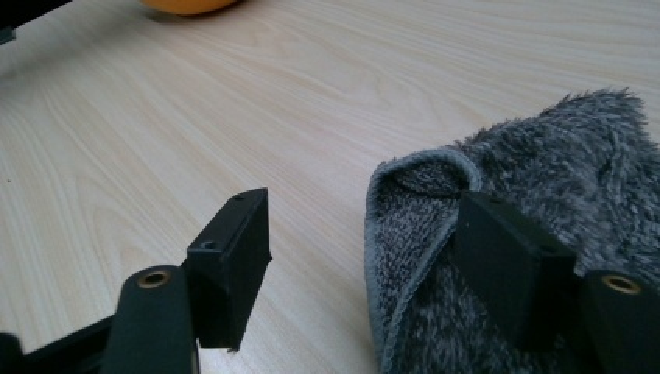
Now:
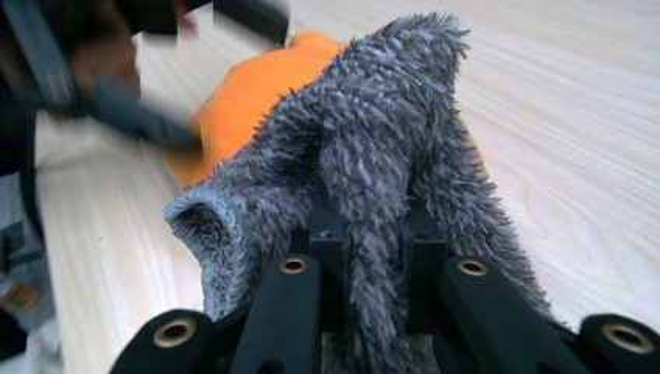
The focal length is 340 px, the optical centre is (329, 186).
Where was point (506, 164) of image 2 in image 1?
[366, 62]
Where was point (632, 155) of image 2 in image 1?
[467, 38]
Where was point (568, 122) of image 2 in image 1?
[422, 23]
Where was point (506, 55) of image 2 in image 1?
out of view
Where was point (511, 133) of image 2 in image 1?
[374, 38]
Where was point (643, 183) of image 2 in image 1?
[471, 57]
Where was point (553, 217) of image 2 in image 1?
[397, 93]
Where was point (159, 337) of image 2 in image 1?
on the gripper
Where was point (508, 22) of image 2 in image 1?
out of view
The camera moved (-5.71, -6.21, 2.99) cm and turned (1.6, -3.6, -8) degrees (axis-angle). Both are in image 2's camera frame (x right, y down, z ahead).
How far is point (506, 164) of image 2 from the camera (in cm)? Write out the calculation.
Match in image 1: (366, 62)
Lens distortion: small
With the camera's turn undone = (366, 62) rotated by (-1.6, 3.6, 8) degrees = (404, 79)
Shift in x = 404 - 506 = -102 px
Pixels from centre = 404 - 329 = 75 px
Depth = (focal length · move right - pixels from centre · move ahead) / shift = (340 · (-5.71) - 75 · 2.99) / (-102) = (-1941.4 - 224.25) / (-102) = -2165.65 / (-102) = 21.2 cm
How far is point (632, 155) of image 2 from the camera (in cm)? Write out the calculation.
Match in image 1: (467, 38)
Lens distortion: small
With the camera's turn undone = (467, 38) rotated by (-1.6, 3.6, 8) degrees = (510, 67)
Shift in x = 510 - 632 = -122 px
Pixels from centre = 510 - 329 = 181 px
Depth = (focal length · move right - pixels from centre · move ahead) / shift = (340 · (-5.71) - 181 · 2.99) / (-122) = (-1941.4 - 541.19) / (-122) = -2482.59 / (-122) = 20.3 cm
